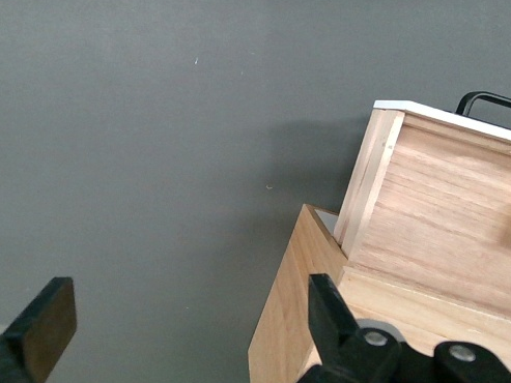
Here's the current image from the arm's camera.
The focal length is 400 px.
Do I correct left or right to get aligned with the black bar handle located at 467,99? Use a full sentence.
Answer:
With the gripper as reference, the black bar handle located at 467,99 sits to the right.
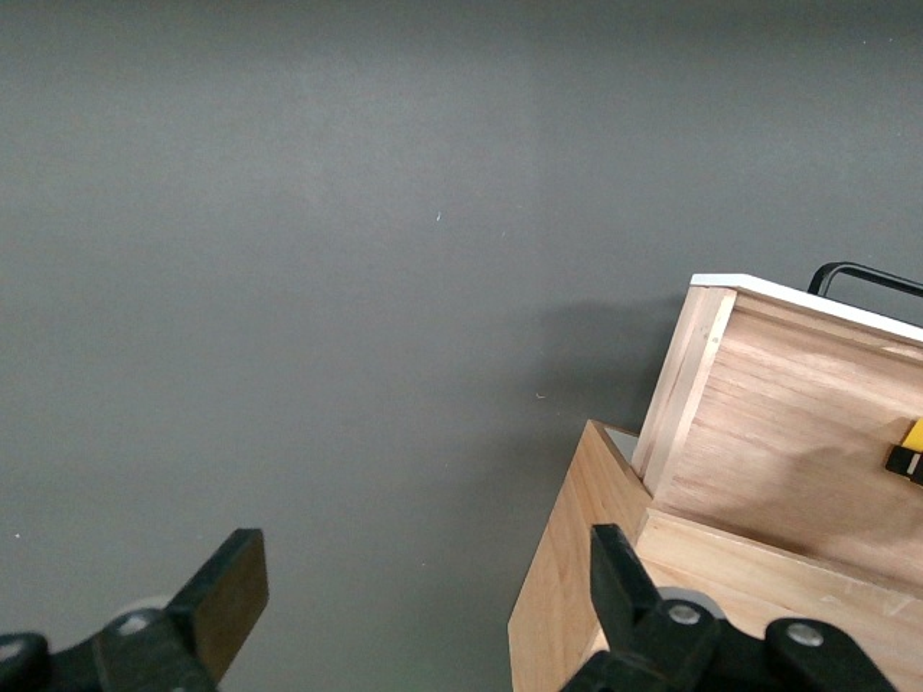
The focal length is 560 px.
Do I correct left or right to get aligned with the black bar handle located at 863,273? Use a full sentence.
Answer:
With the gripper as reference, the black bar handle located at 863,273 sits to the right.
